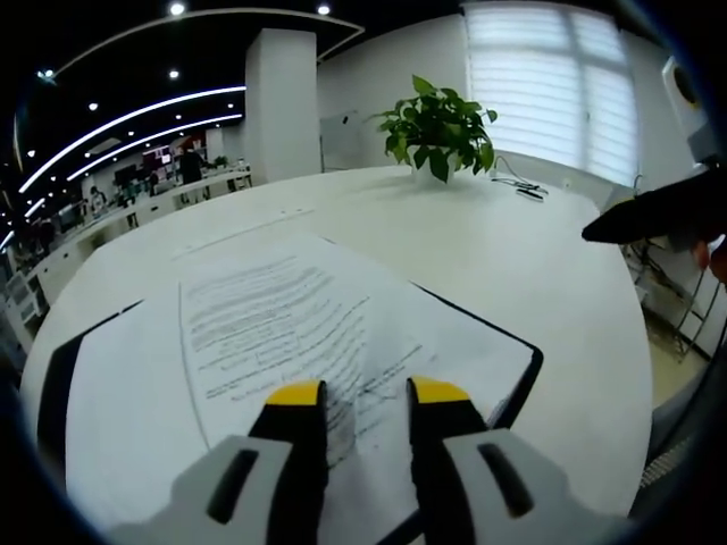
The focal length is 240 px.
How distant is the surface at x=252, y=333 from the surface at x=540, y=156? Answer: About 2346mm.
How distant is the surface at x=311, y=170 from the surface at x=349, y=391? Answer: About 3024mm.
How distant is the surface at x=461, y=240 from the surface at x=251, y=268? Answer: About 269mm.
what depth is the surface at x=461, y=240 at Answer: About 311mm.
In this picture, how far from the camera is the surface at x=311, y=170? Answer: About 2746mm.
Determine whether the surface at x=349, y=391 is positioned farther from the camera than the surface at x=252, y=333. (yes/no) Answer: No.
Tell me how far into the scene the surface at x=540, y=156 sits, measured from the camera. Answer: About 1494mm.
